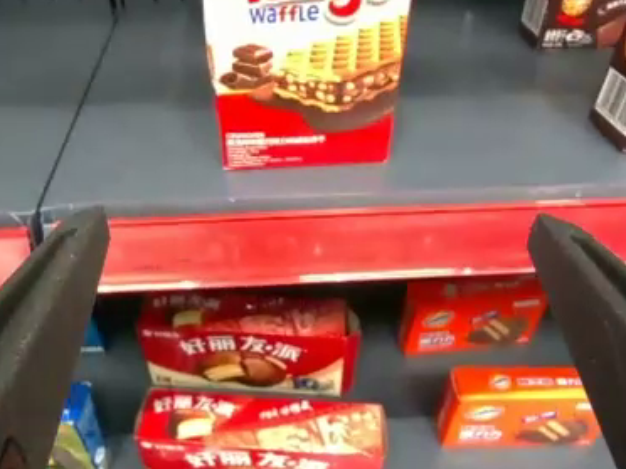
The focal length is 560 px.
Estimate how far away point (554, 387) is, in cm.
55.4
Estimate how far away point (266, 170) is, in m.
0.314
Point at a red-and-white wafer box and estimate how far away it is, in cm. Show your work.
Location: (303, 51)
Edges: (207, 55), (403, 55)
Apparent size = 403 − 207 = 196 px
Real size ≈ 9.7 cm
Depth = focal length × real size / apparent size = 560 × 9.7 / 196 = 27.7 cm
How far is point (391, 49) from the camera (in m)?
0.275
